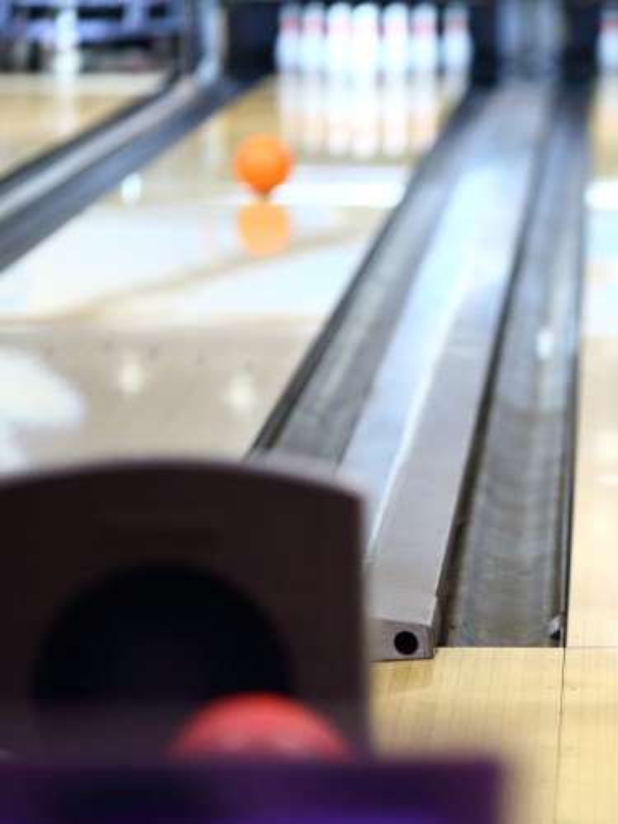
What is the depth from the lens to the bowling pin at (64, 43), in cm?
1677.8
